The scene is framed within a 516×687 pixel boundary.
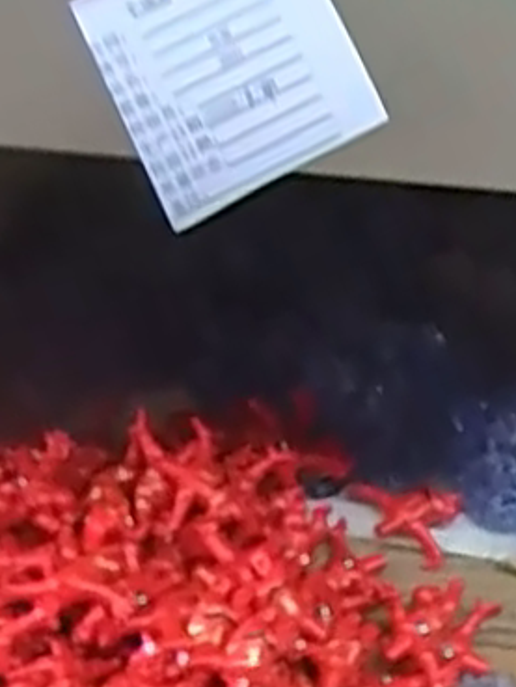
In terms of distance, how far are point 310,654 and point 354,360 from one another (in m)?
0.153

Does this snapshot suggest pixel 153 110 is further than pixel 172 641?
No

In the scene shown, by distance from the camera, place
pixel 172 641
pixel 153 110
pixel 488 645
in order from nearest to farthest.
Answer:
pixel 153 110
pixel 172 641
pixel 488 645

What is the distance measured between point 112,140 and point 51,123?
17mm

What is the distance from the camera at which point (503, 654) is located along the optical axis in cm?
49.0

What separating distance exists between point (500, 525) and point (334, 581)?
0.080m

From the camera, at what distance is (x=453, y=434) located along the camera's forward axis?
0.545m

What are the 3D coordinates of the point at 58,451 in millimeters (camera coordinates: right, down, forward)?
(-76, 42, 489)

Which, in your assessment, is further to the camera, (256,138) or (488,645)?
(488,645)

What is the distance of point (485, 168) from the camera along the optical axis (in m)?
0.350

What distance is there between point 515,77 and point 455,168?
31 millimetres

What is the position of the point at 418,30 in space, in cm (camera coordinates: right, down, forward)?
(4.0, -7.7, 32.4)

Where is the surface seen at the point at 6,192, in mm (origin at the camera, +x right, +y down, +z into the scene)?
(-105, -62, 550)

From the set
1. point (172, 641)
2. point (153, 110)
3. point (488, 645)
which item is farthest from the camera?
point (488, 645)

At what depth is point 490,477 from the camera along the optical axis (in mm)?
513

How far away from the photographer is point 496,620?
1.611 ft

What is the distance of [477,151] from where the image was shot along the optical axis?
34.6 cm

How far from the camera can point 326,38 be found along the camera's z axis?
12.38 inches

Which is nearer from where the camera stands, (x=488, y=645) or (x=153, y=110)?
(x=153, y=110)

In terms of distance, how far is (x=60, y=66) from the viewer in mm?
346

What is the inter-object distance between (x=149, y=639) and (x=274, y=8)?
22.1cm

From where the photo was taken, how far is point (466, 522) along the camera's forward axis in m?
0.524

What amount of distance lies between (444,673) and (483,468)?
0.090 m
